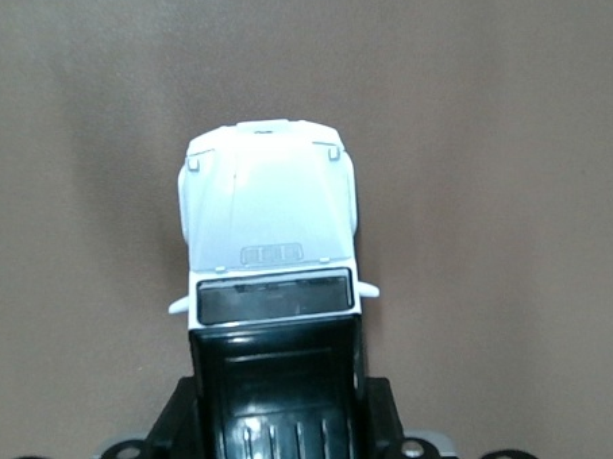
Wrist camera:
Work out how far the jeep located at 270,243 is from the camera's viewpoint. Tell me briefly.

Roughly 5.6 inches from the viewpoint.

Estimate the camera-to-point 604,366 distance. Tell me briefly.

Its depth is about 7.7 inches.

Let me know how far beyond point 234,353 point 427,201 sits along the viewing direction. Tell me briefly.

1.8 inches.

